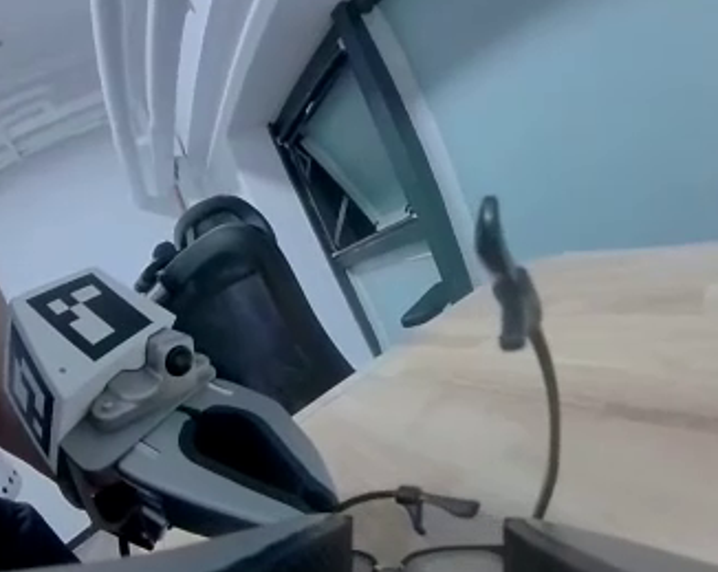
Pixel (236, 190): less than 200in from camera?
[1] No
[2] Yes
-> 2
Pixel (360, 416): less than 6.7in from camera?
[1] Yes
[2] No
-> 2
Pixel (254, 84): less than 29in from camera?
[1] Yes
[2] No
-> 2
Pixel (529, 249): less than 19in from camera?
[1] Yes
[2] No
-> 2
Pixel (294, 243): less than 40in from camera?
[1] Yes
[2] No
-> 2
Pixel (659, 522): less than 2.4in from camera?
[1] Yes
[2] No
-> 2
